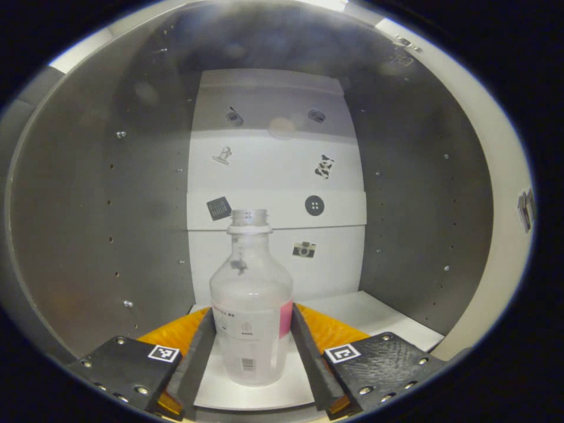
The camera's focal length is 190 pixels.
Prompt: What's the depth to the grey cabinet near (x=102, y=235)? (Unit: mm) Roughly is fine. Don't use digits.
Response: Ninety-one millimetres.

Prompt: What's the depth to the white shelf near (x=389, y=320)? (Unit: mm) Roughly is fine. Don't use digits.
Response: Two hundred thirty-four millimetres.

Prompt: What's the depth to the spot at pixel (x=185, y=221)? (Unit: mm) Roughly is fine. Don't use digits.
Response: Three hundred twelve millimetres.

